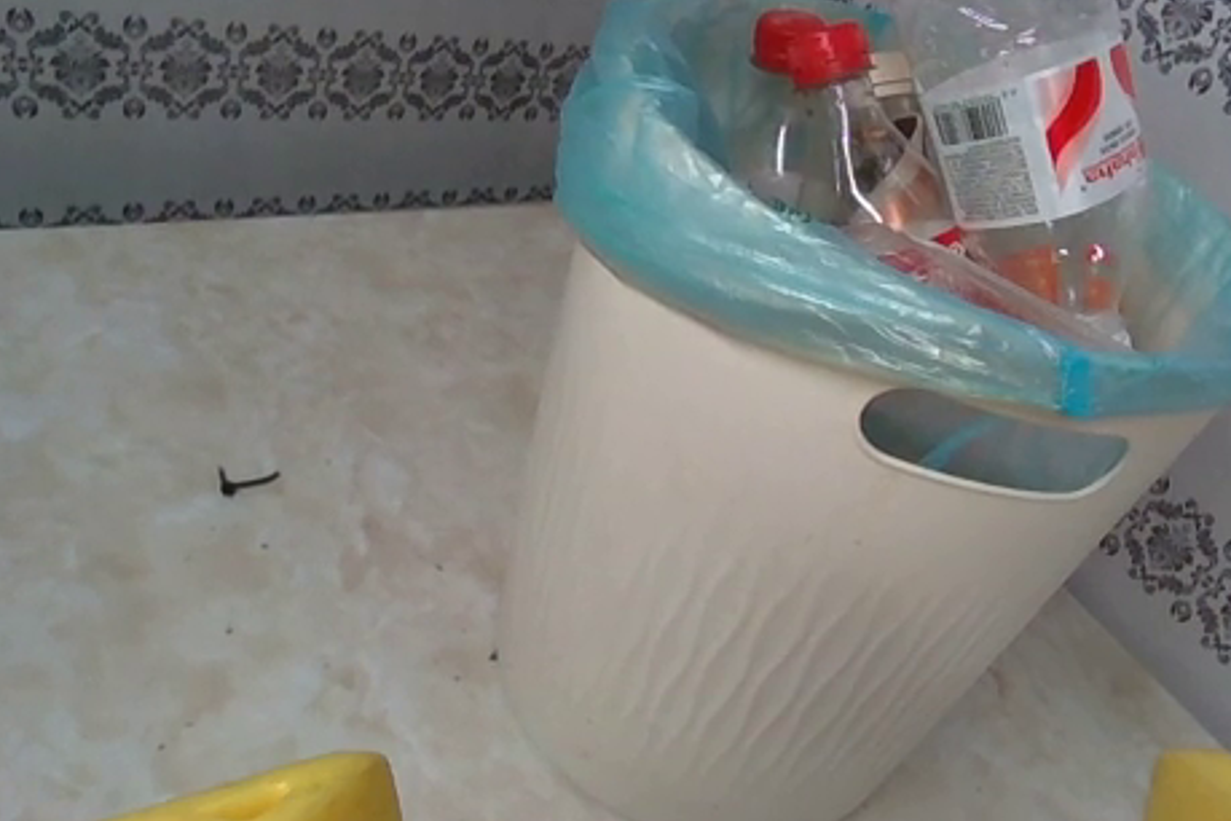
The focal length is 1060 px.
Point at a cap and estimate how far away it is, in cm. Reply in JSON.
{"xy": [830, 57], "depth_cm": 37.7}
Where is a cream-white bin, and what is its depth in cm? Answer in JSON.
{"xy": [752, 602], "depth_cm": 35.3}
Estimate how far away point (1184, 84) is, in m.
0.607
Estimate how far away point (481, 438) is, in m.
0.617
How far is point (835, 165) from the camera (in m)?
0.400
